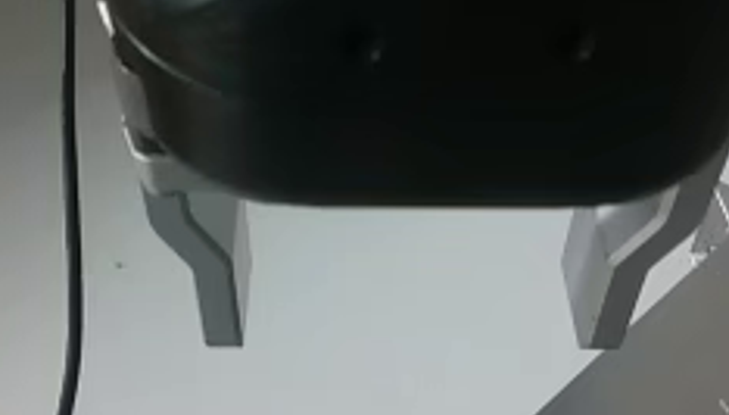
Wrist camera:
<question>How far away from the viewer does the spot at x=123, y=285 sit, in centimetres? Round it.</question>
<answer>approximately 44 centimetres</answer>
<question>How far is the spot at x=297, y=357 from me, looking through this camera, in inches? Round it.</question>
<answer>approximately 16 inches</answer>
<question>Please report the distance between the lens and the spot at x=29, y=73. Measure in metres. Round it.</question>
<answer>approximately 0.67 metres</answer>
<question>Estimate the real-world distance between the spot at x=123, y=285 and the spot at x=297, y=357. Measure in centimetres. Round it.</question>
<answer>approximately 10 centimetres</answer>
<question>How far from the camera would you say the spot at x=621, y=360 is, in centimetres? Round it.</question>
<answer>approximately 38 centimetres</answer>
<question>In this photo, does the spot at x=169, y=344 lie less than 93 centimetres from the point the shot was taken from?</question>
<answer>yes</answer>
